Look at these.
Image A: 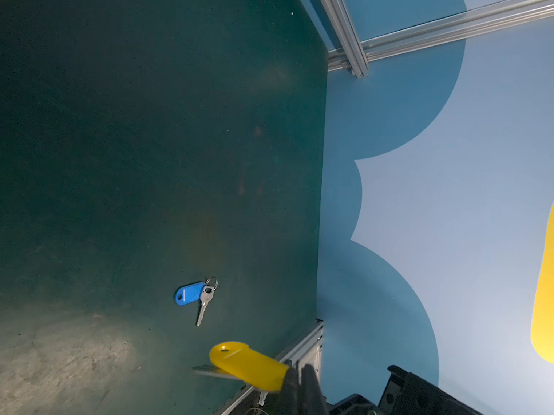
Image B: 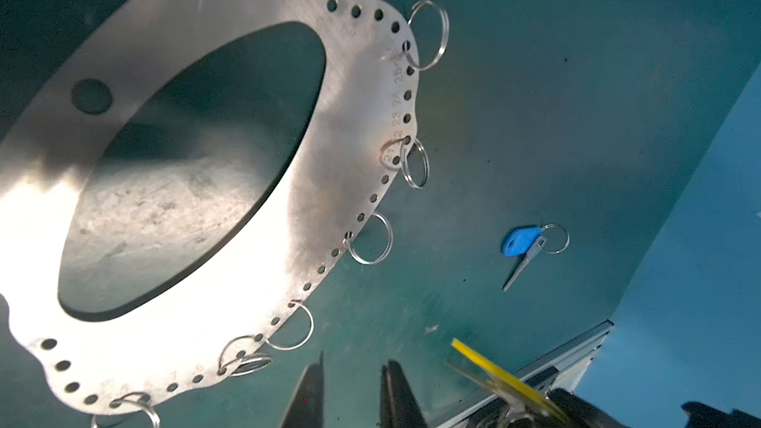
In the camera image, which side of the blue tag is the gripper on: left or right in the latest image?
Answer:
left
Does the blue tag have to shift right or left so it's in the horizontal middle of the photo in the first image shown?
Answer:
right
